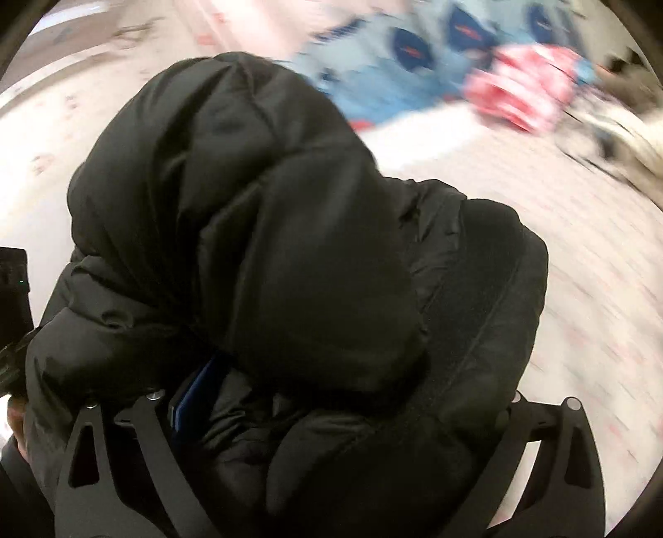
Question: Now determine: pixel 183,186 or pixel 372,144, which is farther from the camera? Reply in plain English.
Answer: The farther one is pixel 372,144.

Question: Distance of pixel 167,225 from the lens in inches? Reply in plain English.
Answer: Looks like 3 inches.

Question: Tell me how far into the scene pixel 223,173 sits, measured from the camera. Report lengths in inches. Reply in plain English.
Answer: I'd estimate 3 inches.

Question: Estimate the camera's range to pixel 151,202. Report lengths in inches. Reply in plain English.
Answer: It's about 3 inches away.

